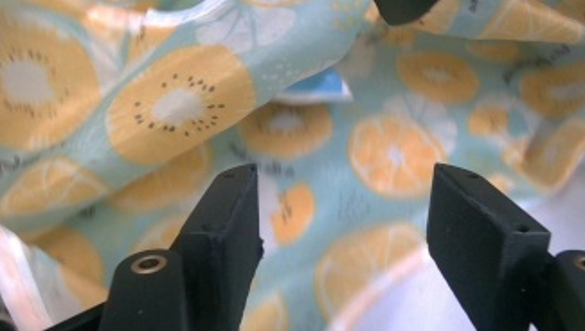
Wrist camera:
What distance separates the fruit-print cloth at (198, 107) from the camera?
The fruit-print cloth at (198, 107) sits 0.138 m from the camera.
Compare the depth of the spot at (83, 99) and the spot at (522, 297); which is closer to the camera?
Of the spot at (83, 99) and the spot at (522, 297), the shallower in depth is the spot at (522, 297).
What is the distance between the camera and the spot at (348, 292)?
The distance between the camera and the spot at (348, 292) comes out to 0.156 m.
